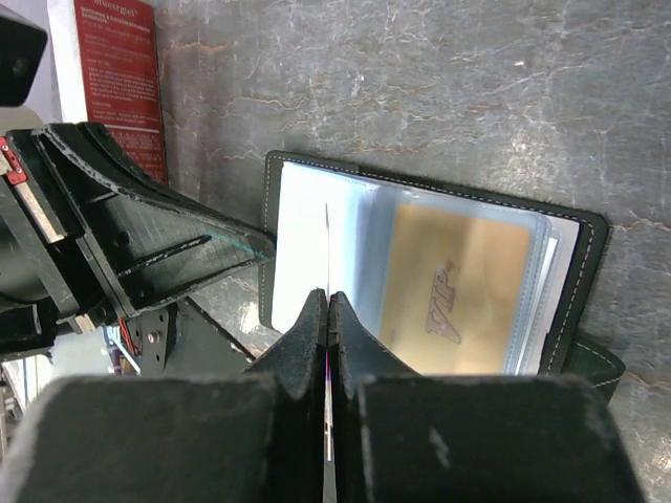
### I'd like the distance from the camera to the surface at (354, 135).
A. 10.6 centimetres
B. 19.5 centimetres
B

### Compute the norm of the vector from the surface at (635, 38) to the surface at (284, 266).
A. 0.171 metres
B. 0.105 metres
A

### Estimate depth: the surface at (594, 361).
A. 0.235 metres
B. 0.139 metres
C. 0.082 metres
B

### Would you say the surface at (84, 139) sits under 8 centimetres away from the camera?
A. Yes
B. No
B

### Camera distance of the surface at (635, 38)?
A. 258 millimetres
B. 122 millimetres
B

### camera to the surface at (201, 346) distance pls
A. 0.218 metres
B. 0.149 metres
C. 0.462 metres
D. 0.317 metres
D

